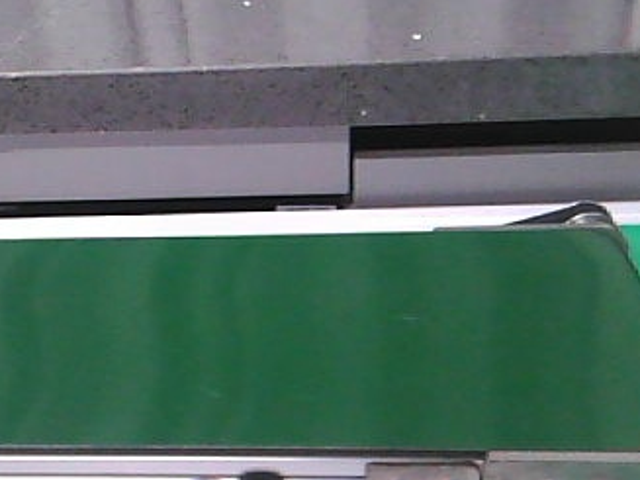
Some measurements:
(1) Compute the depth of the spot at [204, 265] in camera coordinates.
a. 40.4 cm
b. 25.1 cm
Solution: a
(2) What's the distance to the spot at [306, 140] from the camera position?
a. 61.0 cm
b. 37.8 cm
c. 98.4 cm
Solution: a
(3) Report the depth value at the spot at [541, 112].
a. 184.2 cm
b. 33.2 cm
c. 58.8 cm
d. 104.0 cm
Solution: c
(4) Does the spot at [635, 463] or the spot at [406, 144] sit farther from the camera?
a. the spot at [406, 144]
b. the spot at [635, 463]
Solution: a
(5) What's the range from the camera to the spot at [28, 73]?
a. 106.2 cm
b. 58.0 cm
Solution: b
